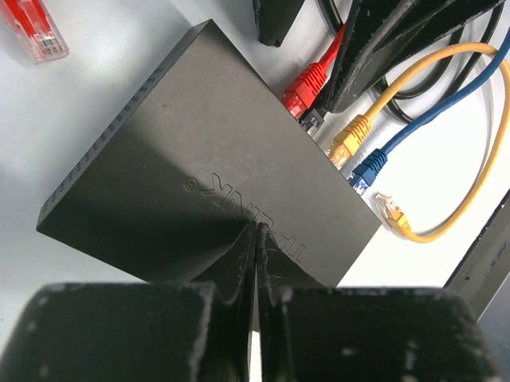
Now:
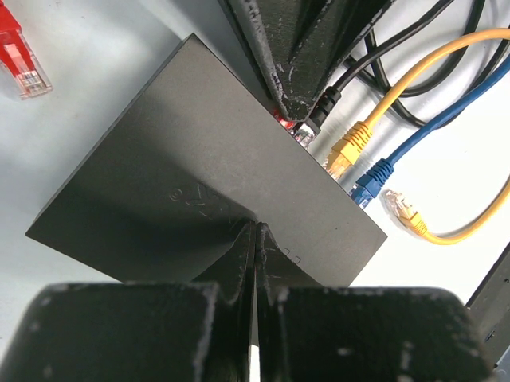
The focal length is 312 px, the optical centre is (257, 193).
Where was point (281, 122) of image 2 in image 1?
[291, 111]
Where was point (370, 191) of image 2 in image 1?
[366, 180]
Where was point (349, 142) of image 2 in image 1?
[351, 134]
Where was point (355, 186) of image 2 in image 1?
[352, 176]
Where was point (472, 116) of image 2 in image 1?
[451, 121]
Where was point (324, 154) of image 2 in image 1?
[326, 145]
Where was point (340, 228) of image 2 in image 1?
[340, 216]
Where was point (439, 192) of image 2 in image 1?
[420, 190]
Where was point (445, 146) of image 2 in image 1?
[427, 147]
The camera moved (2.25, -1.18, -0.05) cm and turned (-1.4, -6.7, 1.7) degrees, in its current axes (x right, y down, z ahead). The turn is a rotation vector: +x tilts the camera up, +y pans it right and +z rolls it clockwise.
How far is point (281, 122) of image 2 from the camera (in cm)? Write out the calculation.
Same point in image 1: (291, 111)
Lens distortion: small
Without the rotation = (291, 111) rotated by (1.4, 6.7, -1.7) degrees = (326, 100)
Disparity in x = 326 − 281 = 45 px
Pixels from centre = 326 − 257 = 69 px
Depth = (focal length × move right − pixels from centre × move ahead) ÷ disparity = (312 × 2.25 − 69 × (-0.05)) ÷ 45 = (702 − (-3.45)) ÷ 45 = 705.45 ÷ 45 = 15.7 cm
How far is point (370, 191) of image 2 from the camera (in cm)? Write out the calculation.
Same point in image 1: (366, 180)
Lens distortion: small
Without the rotation = (366, 180) rotated by (1.4, 6.7, -1.7) degrees = (408, 168)
Disparity in x = 408 − 370 = 38 px
Pixels from centre = 408 − 257 = 151 px
Depth = (focal length × move right − pixels from centre × move ahead) ÷ disparity = (312 × 2.25 − 151 × (-0.05)) ÷ 38 = (702 − (-7.55)) ÷ 38 = 709.55 ÷ 38 = 18.7 cm
